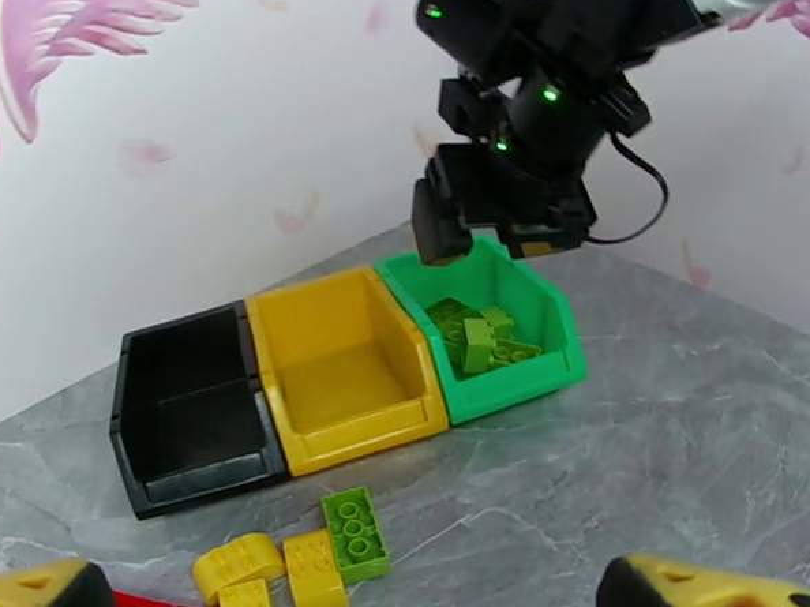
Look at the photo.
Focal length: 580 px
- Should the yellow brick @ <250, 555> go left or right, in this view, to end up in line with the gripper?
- right
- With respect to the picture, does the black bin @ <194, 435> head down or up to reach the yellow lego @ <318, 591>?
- down
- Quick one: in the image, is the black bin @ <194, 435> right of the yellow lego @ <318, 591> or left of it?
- left
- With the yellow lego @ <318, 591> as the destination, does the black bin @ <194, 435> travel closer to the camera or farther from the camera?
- closer
